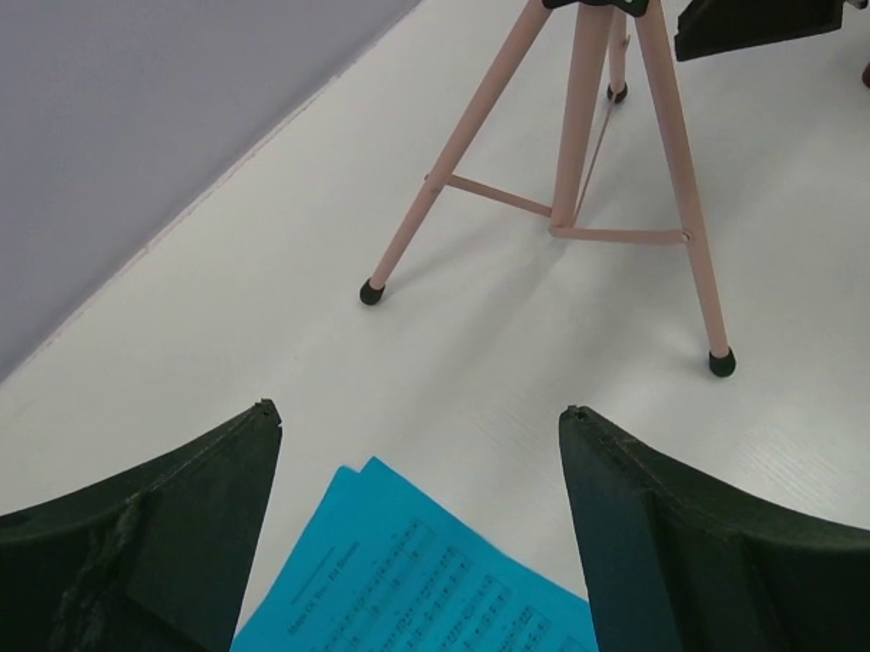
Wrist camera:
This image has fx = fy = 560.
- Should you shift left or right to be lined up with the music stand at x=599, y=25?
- Right.
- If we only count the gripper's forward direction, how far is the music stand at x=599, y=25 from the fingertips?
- 23.7 centimetres.
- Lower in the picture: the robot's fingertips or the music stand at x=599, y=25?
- The robot's fingertips.
